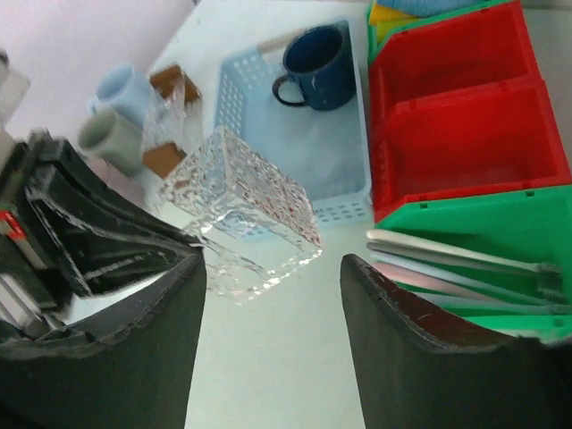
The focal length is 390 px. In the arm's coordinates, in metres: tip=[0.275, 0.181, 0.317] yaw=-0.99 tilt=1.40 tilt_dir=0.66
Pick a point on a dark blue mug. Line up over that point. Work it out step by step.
Dark blue mug: at (323, 75)
Spot straight below the gripper: (406, 361)
Error right in the picture ≈ -0.035 m
Error up in the picture ≈ 0.345 m
Picture right, in the arm's axes = (cos(yaw), sin(yaw)) = (cos(-0.99), sin(-0.99)) = (0.549, -0.836)
Picture up, in the arm's axes = (-sin(yaw), cos(yaw)) = (0.836, 0.549)
Move = error right · picture right + error up · picture up = -0.035 · (0.549, -0.836) + 0.345 · (0.836, 0.549) = (0.269, 0.219) m
Goal = tip + move = (0.275, 0.181) + (0.269, 0.219) = (0.544, 0.400) m
Length of the move = √(0.269² + 0.219²) = 0.347 m
Lined up before moving (within 0.02 m)? 0.347 ≥ 0.02, so no
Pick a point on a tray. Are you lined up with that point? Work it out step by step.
Tray: at (310, 140)
Spot straight below the gripper: (406, 361)
Error right in the picture ≈ -0.084 m
Error up in the picture ≈ 0.306 m
Picture right, in the arm's axes = (cos(yaw), sin(yaw)) = (cos(-0.99), sin(-0.99)) = (0.549, -0.836)
Picture up, in the arm's axes = (-sin(yaw), cos(yaw)) = (0.836, 0.549)
Move = error right · picture right + error up · picture up = -0.084 · (0.549, -0.836) + 0.306 · (0.836, 0.549) = (0.210, 0.238) m
Goal = tip + move = (0.275, 0.181) + (0.210, 0.238) = (0.485, 0.419) m
Length of the move = √(0.210² + 0.238²) = 0.317 m
Lined up (within 0.02 m)? 0.317 ≥ 0.02, so no
